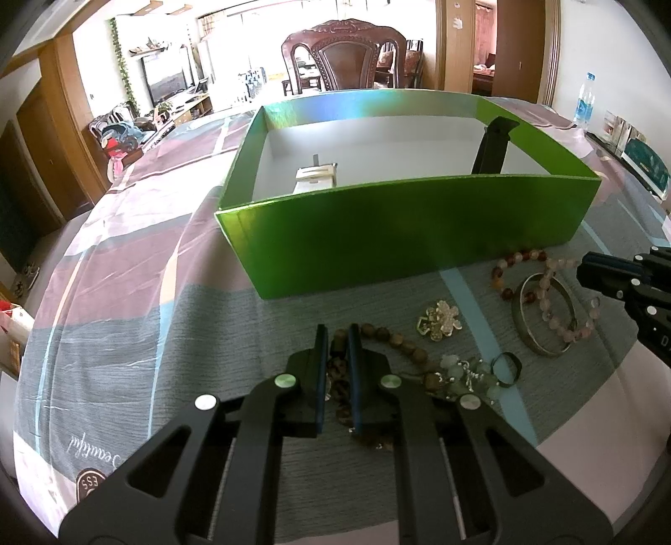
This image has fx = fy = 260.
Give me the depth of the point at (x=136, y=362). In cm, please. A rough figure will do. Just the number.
13
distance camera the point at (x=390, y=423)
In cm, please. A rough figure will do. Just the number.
6
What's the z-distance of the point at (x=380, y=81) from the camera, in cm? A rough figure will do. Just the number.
220
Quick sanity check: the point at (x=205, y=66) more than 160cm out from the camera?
Yes
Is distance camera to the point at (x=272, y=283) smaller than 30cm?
Yes
